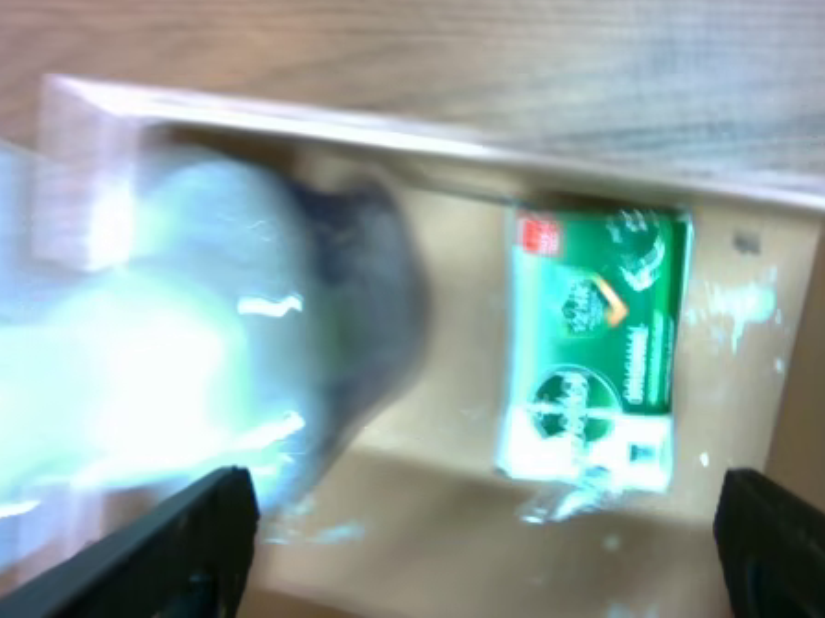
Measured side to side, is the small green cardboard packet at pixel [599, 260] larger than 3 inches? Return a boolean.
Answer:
False
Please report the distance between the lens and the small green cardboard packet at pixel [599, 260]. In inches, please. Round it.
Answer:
Approximately 7 inches
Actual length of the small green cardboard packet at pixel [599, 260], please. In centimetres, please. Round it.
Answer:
Approximately 9 centimetres
